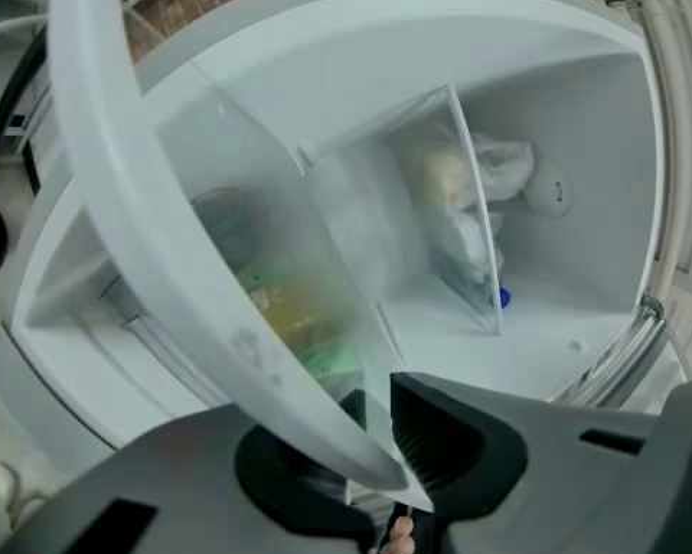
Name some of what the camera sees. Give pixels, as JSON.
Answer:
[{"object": "clear-walled bin", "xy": [477, 230]}]

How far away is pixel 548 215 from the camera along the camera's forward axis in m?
0.324

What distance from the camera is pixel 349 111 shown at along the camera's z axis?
202 millimetres

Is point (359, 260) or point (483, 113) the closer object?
point (483, 113)

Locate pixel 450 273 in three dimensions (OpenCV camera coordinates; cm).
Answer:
(25.1, -0.8, 48.7)

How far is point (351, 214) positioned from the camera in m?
0.512

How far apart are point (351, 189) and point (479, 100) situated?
0.347 m

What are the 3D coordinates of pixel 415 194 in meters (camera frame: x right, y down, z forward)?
(0.160, -0.195, 0.470)

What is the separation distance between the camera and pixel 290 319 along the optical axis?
1.048 ft

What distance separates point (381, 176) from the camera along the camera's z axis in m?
0.485

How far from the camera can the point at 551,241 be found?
34.6 centimetres

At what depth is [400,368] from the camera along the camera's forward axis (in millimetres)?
405

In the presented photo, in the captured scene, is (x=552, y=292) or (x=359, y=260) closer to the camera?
(x=552, y=292)

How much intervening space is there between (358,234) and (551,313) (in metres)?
0.461

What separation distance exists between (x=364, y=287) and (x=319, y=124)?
43.6 cm

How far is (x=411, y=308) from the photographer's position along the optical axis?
0.528 metres

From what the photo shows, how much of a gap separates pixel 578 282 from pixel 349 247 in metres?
0.531

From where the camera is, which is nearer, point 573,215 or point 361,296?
point 573,215
